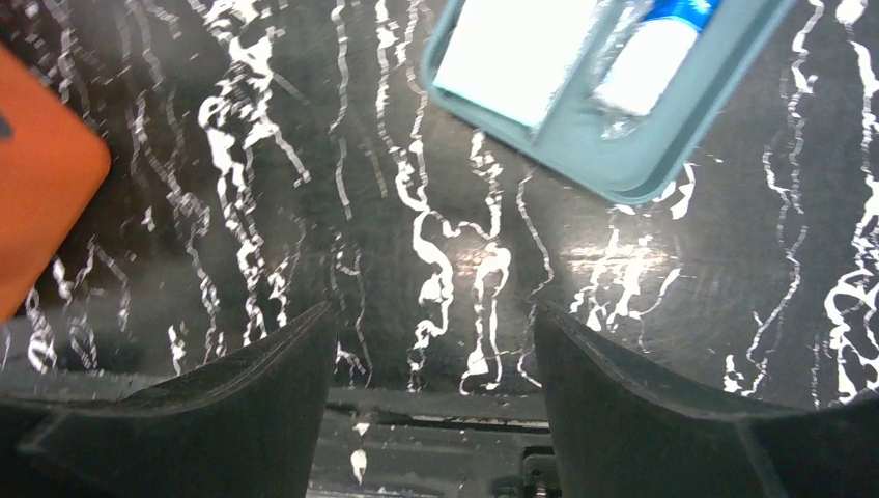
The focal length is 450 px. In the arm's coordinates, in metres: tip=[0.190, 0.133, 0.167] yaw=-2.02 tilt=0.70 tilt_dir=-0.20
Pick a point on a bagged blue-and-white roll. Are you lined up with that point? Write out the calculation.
Bagged blue-and-white roll: at (630, 90)
Where the gripper would land if lowered straight down: (480, 236)
Offset right in the picture ≈ 0.083 m
Offset up in the picture ≈ 0.086 m
Picture right, in the arm's axes = (cos(yaw), sin(yaw)) = (cos(-2.02), sin(-2.02)) = (-0.434, -0.901)
Picture up, in the arm's axes = (-sin(yaw), cos(yaw)) = (0.901, -0.434)
Move = offset right × picture right + offset up × picture up = 0.083 × (-0.434, -0.901) + 0.086 × (0.901, -0.434) = (0.041, -0.112) m
New position = tip + move = (0.190, 0.133) + (0.041, -0.112) = (0.231, 0.021) m
Length of the move = √(0.041² + (-0.112)²) = 0.119 m
Lined up (within 0.02 m)? 0.119 ≥ 0.02, so no
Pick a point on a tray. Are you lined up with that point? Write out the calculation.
Tray: at (627, 166)
Where the gripper would land if lowered straight down: (480, 236)
Offset right in the picture ≈ 0.090 m
Offset up in the picture ≈ 0.047 m
Picture right, in the arm's axes = (cos(yaw), sin(yaw)) = (cos(-2.02), sin(-2.02)) = (-0.434, -0.901)
Picture up, in the arm's axes = (-sin(yaw), cos(yaw)) = (0.901, -0.434)
Move = offset right × picture right + offset up × picture up = 0.090 × (-0.434, -0.901) + 0.047 × (0.901, -0.434) = (0.003, -0.101) m
New position = tip + move = (0.190, 0.133) + (0.003, -0.101) = (0.193, 0.032) m
Length of the move = √(0.003² + (-0.101)²) = 0.101 m
Lined up (within 0.02 m)? 0.101 ≥ 0.02, so no
